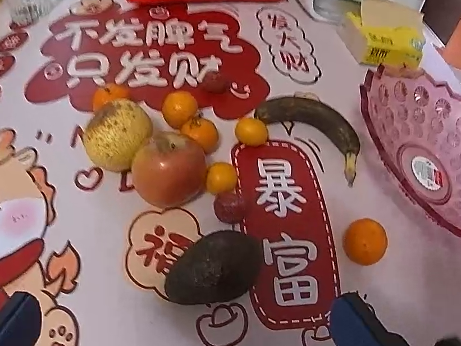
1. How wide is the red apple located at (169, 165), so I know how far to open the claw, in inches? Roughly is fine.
Approx. 3 inches.
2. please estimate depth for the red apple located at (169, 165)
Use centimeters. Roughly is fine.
Approx. 29 centimeters.
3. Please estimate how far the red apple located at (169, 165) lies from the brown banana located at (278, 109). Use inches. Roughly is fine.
Approx. 7 inches.
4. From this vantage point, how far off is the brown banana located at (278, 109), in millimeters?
Approx. 381 millimeters.
